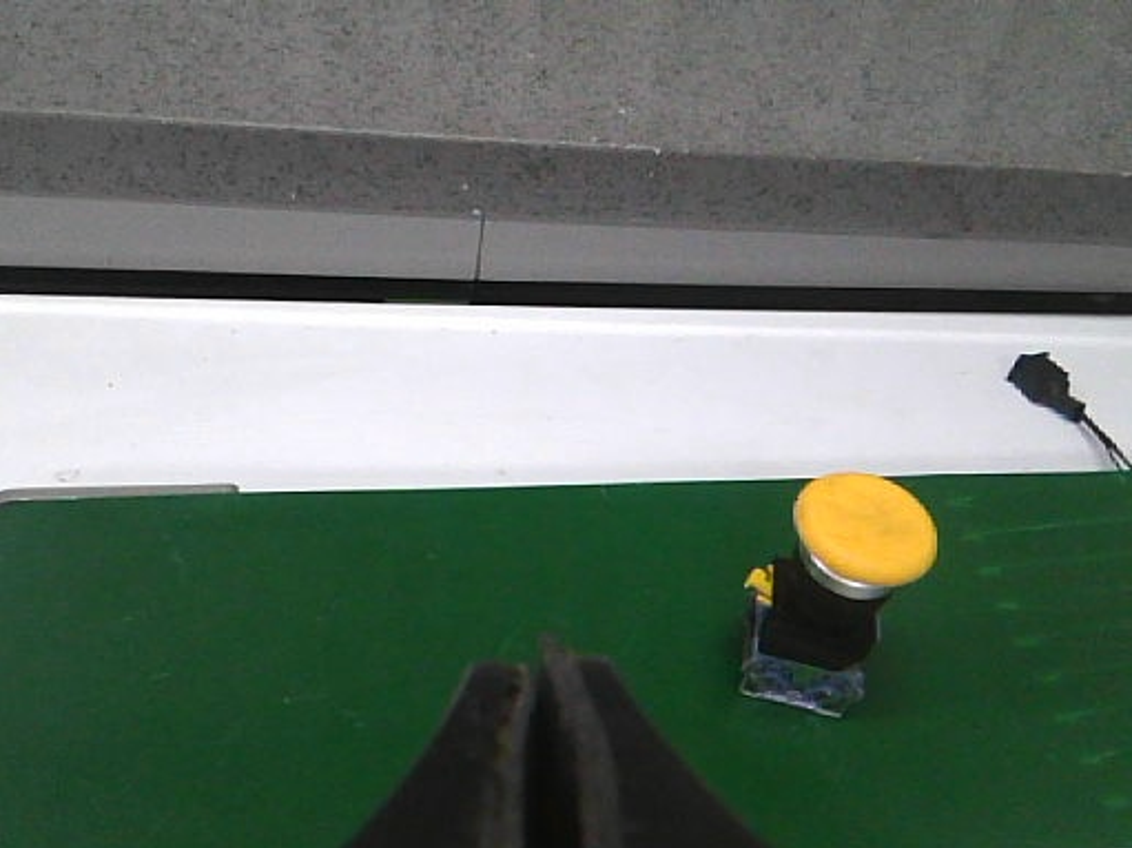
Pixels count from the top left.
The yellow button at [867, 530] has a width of 0.037 metres.
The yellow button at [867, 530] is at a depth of 0.294 metres.
